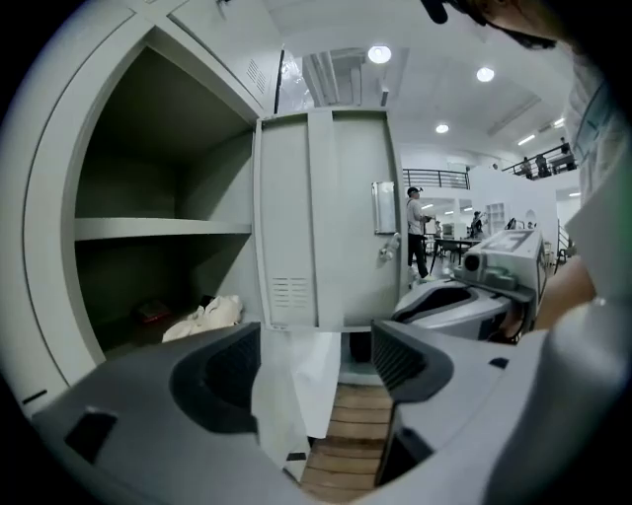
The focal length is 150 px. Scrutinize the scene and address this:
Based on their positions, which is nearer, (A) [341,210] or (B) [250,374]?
(B) [250,374]

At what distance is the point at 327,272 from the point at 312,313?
85 millimetres

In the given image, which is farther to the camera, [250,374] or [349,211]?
[349,211]

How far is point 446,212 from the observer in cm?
460.8

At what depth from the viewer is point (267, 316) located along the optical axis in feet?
0.88

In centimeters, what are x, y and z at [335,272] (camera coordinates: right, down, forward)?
(3.2, 3.3, 24.9)

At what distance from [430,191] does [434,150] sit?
1.63 m

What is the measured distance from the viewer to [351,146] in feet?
0.72

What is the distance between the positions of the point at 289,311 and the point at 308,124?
1.140 ft

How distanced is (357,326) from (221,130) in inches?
19.04

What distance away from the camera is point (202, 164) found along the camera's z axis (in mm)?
299

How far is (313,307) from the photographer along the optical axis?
265mm

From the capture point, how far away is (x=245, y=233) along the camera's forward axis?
30.0cm

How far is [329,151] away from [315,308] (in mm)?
278

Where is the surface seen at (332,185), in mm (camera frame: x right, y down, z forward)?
(26, -110, 230)

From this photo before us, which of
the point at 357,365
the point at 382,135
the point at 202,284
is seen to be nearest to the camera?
the point at 382,135

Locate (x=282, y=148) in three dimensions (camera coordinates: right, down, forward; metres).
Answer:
(-0.059, -0.187, 0.229)

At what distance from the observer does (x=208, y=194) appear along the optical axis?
1.016ft

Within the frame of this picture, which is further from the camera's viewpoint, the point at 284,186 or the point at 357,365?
the point at 357,365

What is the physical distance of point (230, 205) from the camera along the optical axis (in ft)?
0.99

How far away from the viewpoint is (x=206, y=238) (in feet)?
1.13

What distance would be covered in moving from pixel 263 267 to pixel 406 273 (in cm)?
25.6

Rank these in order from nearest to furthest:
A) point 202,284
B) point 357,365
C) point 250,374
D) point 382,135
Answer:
point 250,374
point 382,135
point 202,284
point 357,365
